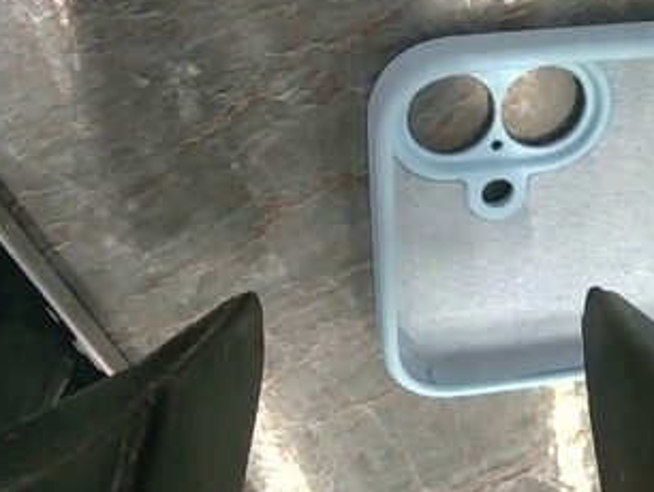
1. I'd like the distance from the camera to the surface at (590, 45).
roughly 14.4 centimetres
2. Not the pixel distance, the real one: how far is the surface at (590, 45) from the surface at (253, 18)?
roughly 5.9 centimetres
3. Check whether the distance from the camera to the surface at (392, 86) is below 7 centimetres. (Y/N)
N
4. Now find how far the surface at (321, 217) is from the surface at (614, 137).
roughly 5.9 centimetres
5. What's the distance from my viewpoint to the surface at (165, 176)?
roughly 15.4 centimetres
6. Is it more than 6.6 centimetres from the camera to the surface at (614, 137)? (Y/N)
Y
